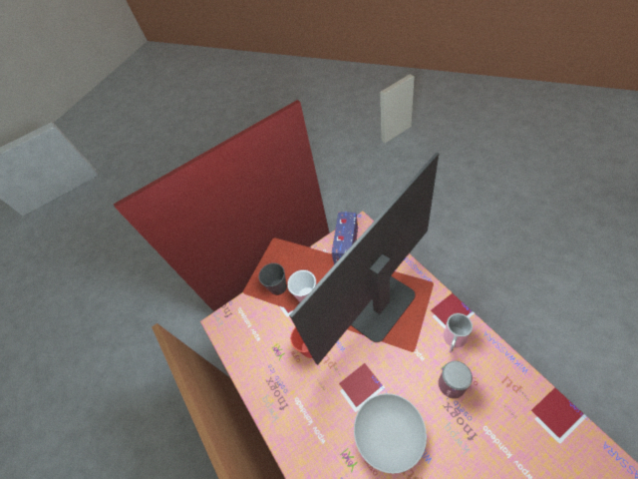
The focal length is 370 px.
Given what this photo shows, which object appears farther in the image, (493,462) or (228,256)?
(228,256)

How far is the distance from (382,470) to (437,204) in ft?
5.245

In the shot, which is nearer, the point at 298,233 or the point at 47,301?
the point at 298,233

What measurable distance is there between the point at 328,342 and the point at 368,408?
0.696 feet

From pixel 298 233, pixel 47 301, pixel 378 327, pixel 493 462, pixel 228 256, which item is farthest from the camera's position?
pixel 47 301

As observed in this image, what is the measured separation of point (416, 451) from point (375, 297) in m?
0.407

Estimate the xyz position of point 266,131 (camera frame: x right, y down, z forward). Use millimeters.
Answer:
(-193, -399, 1377)

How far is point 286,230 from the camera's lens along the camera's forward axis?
5.986 feet

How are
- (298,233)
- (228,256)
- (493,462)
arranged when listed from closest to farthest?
(493,462)
(228,256)
(298,233)

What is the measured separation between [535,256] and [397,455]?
1.404 meters

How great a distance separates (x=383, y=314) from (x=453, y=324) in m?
0.210

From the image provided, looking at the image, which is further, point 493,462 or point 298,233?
point 298,233

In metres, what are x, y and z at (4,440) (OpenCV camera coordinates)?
(-1.526, 0.975, 1.812)

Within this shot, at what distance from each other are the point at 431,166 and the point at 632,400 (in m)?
1.404

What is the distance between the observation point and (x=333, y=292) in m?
0.873

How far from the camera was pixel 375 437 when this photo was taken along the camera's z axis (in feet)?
3.294

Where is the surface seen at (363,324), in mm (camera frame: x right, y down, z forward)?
(140, 269, 1179)

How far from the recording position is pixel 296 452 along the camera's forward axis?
1.016 m

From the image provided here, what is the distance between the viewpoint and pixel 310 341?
0.914 m

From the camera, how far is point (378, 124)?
2684 millimetres

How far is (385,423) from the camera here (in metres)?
1.019

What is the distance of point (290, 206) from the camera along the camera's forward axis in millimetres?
1727

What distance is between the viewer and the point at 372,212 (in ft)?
7.380
